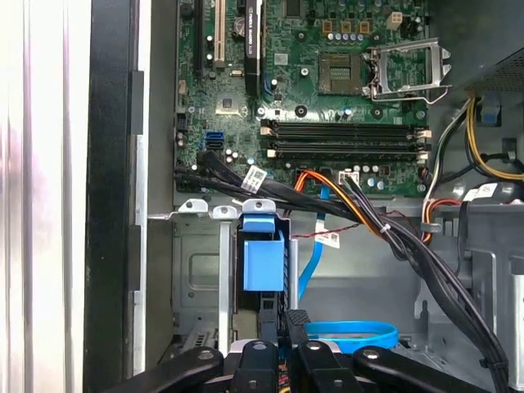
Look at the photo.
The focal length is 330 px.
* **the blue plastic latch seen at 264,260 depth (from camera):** 169 millimeters.
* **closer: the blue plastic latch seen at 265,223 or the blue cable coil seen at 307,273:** The blue plastic latch.
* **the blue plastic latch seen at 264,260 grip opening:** 20 millimeters.
